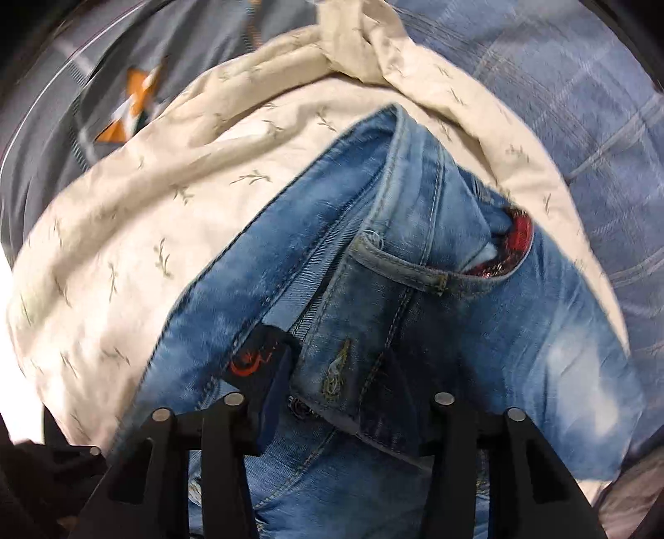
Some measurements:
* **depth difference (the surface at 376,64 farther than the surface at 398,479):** 4.9 centimetres
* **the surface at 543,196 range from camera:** 15.0 centimetres
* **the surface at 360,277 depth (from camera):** 11.4 centimetres
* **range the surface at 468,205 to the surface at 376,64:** 13.7 centimetres
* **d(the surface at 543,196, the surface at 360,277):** 17.6 centimetres
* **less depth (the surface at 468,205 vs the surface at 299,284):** The surface at 299,284
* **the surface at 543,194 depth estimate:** 14.9 centimetres
